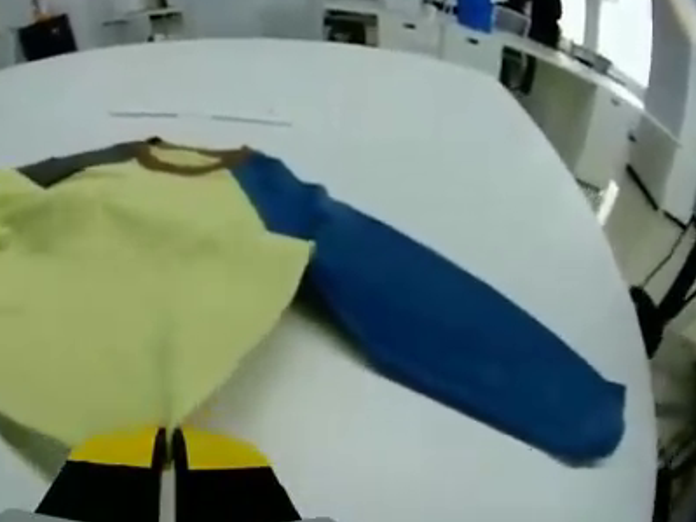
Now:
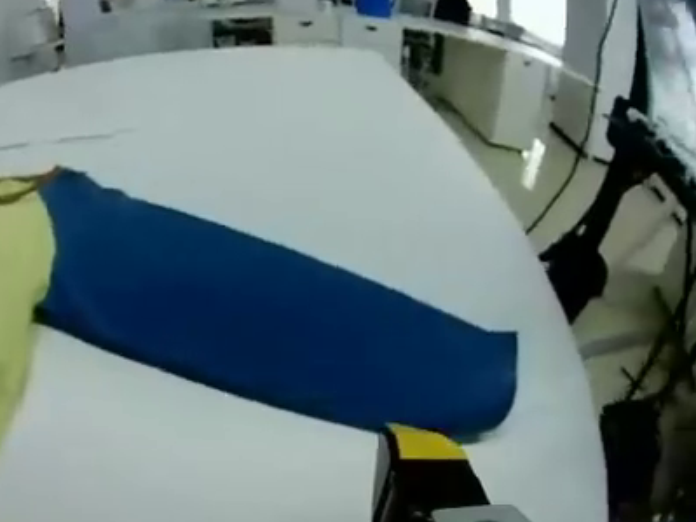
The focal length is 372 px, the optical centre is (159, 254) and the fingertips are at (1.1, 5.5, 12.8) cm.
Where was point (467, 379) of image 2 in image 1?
[588, 413]
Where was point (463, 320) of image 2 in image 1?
[590, 366]
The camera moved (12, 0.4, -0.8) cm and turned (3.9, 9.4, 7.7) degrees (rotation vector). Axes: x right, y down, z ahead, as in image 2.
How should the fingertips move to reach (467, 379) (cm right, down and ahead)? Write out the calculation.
In image 1: (588, 413)
Lens distortion: too large to triangulate
Depth by eye: about 14.2 cm
Right of the camera: about 16.8 cm
Down from the camera: about 6.8 cm
From the fingertips = (right, down, depth) - fingertips = (16.8, 6.8, 14.2) - (1.1, 5.5, 12.8) = (15.7, 1.3, 1.4) cm
Between the fingers? no
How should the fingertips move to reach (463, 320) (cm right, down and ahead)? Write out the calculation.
In image 1: (590, 366)
Lens distortion: too large to triangulate
Depth by eye: about 16.9 cm
Right of the camera: about 18.5 cm
Down from the camera: about 4.0 cm
From the fingertips = (right, down, depth) - fingertips = (18.5, 4.0, 16.9) - (1.1, 5.5, 12.8) = (17.4, -1.5, 4.1) cm
Between the fingers? no
